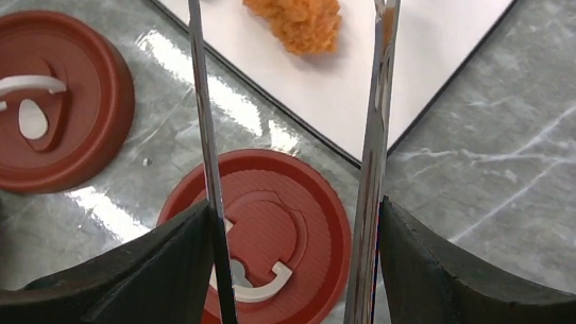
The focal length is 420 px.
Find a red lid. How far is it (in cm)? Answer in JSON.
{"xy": [39, 134], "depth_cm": 24.8}
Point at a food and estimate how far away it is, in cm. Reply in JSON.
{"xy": [304, 17], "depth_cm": 23.0}
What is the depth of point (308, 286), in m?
0.242
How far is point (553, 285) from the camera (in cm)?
25.3
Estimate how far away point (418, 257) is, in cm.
9.1
